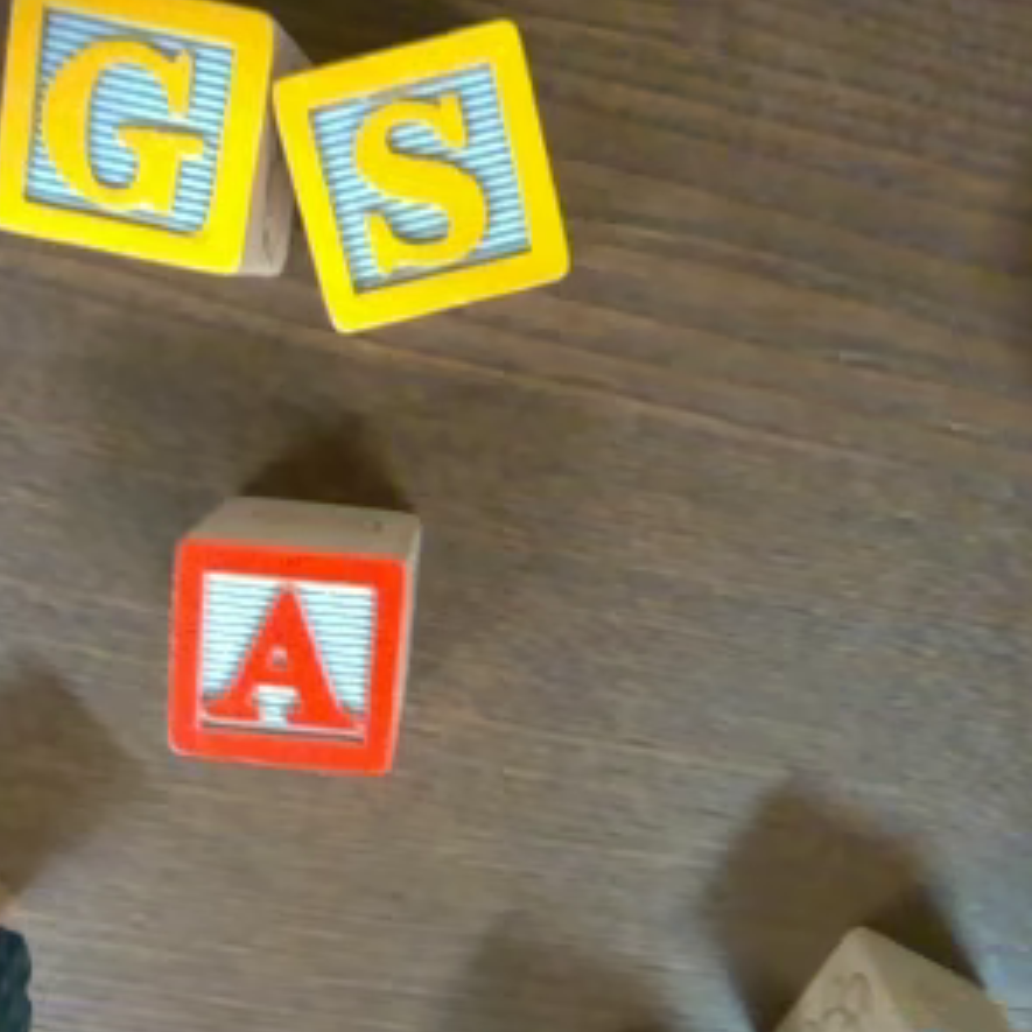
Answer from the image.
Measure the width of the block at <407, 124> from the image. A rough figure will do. 30 millimeters
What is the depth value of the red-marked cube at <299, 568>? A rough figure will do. 147 millimeters
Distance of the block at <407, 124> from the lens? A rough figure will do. 134 millimeters
